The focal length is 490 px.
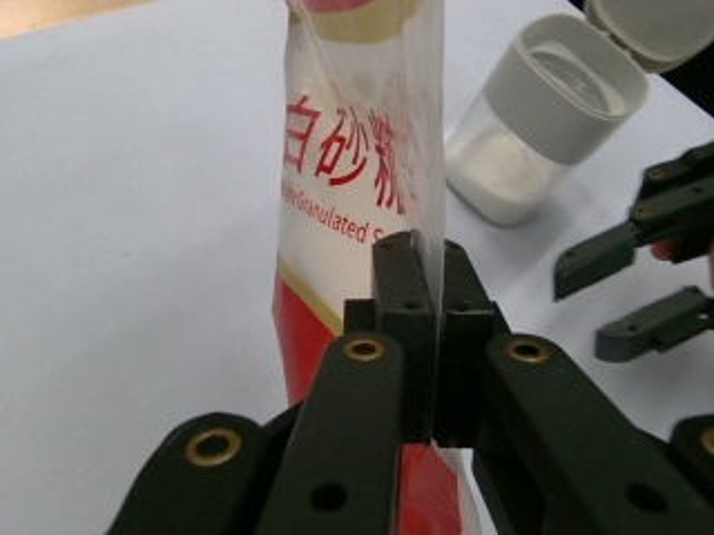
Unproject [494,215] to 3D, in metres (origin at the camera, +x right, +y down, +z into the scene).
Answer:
(0.089, -0.034, 0.314)

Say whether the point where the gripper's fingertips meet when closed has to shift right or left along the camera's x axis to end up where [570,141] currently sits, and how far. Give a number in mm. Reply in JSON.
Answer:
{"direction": "right", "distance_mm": 101}

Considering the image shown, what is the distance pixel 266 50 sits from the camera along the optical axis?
34.2cm

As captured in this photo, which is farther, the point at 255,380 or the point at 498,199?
the point at 498,199

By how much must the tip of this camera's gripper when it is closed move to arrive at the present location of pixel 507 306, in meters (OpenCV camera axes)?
(0.080, 0.022, 0.184)

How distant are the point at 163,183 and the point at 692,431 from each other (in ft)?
0.87

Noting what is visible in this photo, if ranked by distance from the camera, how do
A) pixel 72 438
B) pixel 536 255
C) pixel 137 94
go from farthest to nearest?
1. pixel 536 255
2. pixel 137 94
3. pixel 72 438

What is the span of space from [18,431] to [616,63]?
352 millimetres

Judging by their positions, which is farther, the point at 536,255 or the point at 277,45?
the point at 277,45

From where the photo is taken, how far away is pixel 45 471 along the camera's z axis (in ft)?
0.63

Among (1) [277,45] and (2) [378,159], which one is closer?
(2) [378,159]

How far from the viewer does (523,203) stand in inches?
11.91

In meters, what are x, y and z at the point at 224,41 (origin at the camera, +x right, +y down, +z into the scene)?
(-0.092, -0.156, 0.335)

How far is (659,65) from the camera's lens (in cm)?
27.2

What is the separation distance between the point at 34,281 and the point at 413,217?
0.664ft

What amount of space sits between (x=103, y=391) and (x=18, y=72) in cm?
19.5

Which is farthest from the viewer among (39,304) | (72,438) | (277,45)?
(277,45)

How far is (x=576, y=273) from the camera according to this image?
7.86 inches

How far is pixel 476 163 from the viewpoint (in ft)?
0.98

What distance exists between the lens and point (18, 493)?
18.6 cm

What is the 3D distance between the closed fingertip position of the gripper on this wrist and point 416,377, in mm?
32

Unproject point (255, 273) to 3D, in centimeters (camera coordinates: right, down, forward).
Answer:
(-5.4, 0.3, 25.8)

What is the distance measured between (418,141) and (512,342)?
4.1 centimetres

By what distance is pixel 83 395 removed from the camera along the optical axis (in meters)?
0.21

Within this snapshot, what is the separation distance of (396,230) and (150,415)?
0.494 ft

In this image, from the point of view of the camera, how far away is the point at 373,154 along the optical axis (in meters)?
0.13

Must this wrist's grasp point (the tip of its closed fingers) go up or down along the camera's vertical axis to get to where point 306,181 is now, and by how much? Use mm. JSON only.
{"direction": "up", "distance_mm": 28}
